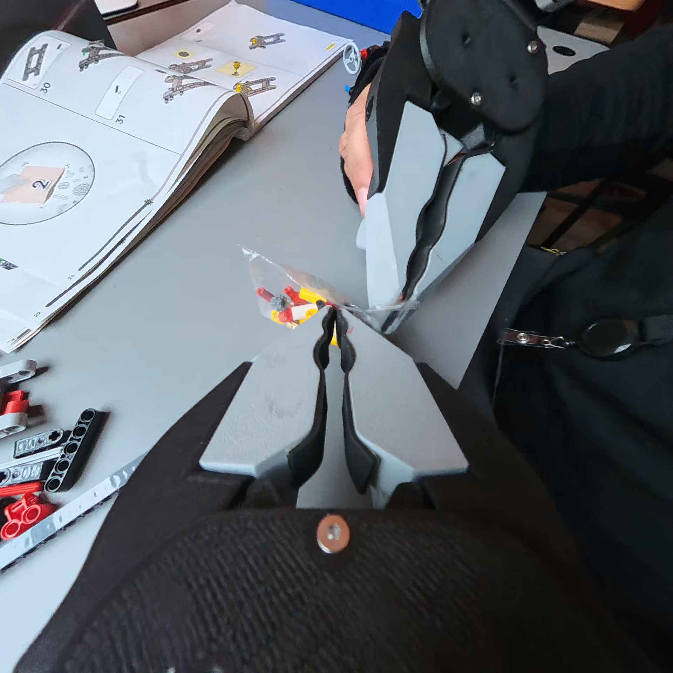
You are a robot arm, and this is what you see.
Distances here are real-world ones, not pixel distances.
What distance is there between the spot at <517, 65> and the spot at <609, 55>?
About 0.182 metres.
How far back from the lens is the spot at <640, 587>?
About 0.193 metres.
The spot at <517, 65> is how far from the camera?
About 0.134 metres.
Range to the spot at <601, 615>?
About 0.044 metres.
